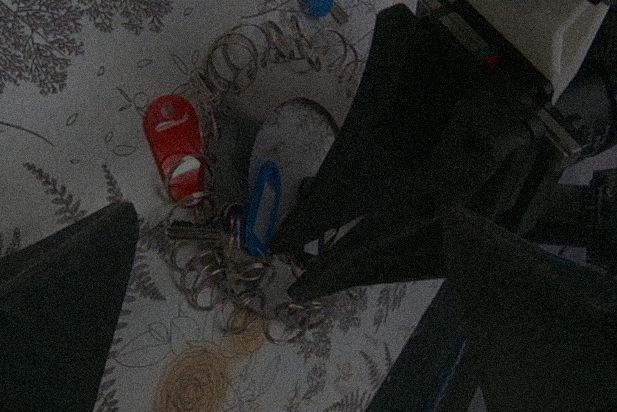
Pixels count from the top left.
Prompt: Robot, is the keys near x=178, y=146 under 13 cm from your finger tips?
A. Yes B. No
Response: A.

